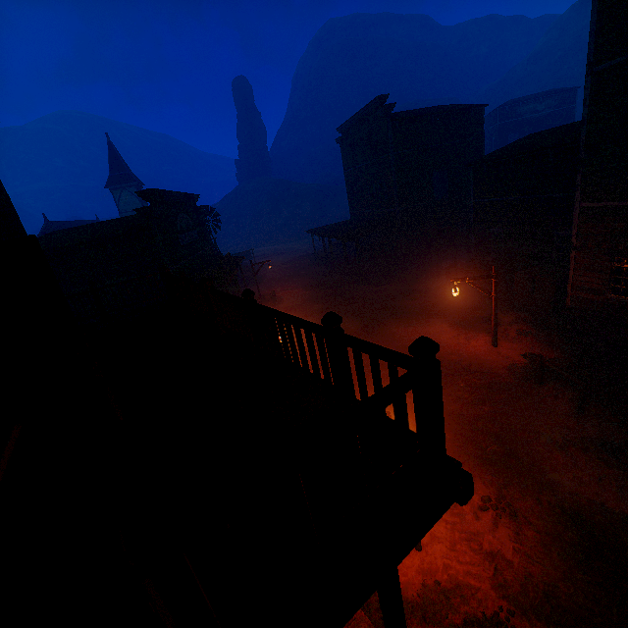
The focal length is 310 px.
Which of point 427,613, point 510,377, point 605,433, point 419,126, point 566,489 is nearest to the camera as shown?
point 427,613

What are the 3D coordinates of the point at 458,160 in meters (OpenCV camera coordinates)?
(11.39, -12.08, 24.70)

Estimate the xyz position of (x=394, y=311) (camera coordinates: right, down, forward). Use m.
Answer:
(4.77, -0.14, 18.48)

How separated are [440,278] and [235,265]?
14608mm

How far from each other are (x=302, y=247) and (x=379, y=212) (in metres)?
25.3

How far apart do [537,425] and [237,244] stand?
70851 mm

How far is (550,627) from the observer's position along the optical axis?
499 centimetres

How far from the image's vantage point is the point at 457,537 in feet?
21.2

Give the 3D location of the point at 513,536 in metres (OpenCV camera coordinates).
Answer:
(4.00, 4.46, 6.30)

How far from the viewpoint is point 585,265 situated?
1147cm

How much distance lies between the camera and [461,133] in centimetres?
2414

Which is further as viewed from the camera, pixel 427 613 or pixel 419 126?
pixel 419 126

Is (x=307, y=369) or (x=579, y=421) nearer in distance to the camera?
(x=307, y=369)

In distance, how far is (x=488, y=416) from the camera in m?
9.41

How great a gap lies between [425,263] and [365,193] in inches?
378

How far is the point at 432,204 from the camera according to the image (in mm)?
25172

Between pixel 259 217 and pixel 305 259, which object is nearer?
pixel 305 259

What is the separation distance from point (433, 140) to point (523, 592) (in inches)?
1029

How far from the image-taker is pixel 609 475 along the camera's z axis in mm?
7070

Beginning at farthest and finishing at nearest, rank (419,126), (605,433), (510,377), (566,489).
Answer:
(419,126)
(510,377)
(605,433)
(566,489)

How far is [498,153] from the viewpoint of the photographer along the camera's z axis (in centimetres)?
1730

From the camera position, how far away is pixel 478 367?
38.7 feet

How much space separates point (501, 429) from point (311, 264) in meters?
29.3
